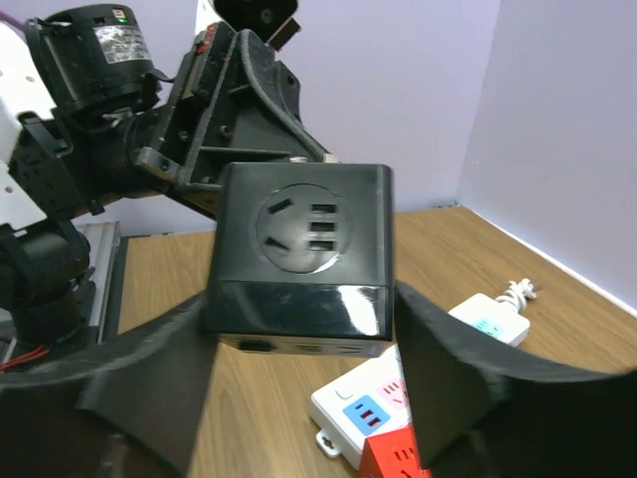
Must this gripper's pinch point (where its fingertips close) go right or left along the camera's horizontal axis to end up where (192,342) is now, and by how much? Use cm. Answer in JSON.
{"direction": "left", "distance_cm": 3.4}

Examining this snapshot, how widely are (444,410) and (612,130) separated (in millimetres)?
695

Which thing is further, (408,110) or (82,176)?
(408,110)

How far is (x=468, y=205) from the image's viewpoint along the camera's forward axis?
0.916 metres

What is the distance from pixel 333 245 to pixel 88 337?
0.450 m

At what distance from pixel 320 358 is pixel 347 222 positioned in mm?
362

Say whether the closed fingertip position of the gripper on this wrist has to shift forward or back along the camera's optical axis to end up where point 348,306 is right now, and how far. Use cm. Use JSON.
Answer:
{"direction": "back", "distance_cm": 3.3}

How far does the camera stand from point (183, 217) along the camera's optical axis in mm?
744

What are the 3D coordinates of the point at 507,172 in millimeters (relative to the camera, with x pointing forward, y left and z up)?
(799, -381, 141)

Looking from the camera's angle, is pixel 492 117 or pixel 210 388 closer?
pixel 210 388

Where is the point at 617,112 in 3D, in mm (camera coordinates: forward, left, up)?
(587, -449, 196)

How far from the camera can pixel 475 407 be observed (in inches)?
2.69

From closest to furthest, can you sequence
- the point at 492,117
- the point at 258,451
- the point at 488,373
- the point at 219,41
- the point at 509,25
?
the point at 488,373
the point at 219,41
the point at 258,451
the point at 509,25
the point at 492,117

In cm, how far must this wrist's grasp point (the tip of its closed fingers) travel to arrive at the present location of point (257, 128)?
9.4

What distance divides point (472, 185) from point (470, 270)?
1.045 ft

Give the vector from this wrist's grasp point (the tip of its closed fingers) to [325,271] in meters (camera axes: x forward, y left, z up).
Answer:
(-0.030, -0.007, 0.010)

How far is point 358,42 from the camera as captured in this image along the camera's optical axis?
0.706 meters

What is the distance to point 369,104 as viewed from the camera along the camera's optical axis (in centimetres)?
76.9

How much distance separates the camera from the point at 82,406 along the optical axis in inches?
2.61

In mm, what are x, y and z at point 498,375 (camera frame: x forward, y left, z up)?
(64, -29, -22)

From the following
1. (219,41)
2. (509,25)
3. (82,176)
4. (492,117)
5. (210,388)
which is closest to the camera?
(219,41)

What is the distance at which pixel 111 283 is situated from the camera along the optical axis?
564mm

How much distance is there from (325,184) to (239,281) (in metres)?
0.042

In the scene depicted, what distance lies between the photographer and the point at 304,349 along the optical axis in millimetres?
134

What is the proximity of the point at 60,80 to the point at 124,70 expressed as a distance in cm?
4.0

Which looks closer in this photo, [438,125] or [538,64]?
[538,64]

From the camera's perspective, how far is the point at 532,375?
6.2 centimetres
